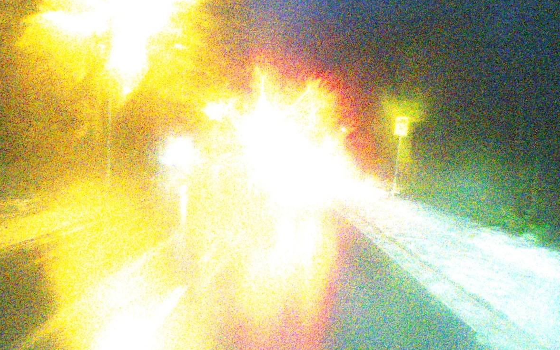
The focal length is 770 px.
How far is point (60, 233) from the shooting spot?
15.4m

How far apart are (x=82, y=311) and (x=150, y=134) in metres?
38.5

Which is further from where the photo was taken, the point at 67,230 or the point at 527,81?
the point at 527,81

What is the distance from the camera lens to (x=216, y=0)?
36.0 metres

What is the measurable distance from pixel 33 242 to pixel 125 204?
9334 millimetres

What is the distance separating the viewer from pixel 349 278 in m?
10.2

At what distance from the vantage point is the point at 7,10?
19.5 meters

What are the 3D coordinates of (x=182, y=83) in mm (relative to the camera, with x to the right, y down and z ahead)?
(-7033, -6295, 55924)

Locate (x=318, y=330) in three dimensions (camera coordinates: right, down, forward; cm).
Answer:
(35, 136, 708)

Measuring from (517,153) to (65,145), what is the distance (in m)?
16.6

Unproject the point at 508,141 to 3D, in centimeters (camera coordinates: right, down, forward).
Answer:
(713, -100, 2369)

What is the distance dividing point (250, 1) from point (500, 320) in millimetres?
30368

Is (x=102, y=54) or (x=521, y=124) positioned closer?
(x=521, y=124)

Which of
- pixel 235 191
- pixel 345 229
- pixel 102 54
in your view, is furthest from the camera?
pixel 102 54

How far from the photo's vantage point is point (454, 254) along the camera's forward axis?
40.2ft

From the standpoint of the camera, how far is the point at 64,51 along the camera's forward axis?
3727 cm

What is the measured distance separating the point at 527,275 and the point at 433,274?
1242 millimetres

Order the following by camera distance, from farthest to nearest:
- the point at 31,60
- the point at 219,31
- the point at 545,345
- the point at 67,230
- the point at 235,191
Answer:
the point at 219,31
the point at 235,191
the point at 31,60
the point at 67,230
the point at 545,345

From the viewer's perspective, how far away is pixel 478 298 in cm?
842

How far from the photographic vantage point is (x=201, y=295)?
8762 millimetres

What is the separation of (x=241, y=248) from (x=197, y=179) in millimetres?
45707

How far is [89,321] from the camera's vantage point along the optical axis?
24.2 ft

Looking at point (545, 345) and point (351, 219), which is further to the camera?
point (351, 219)
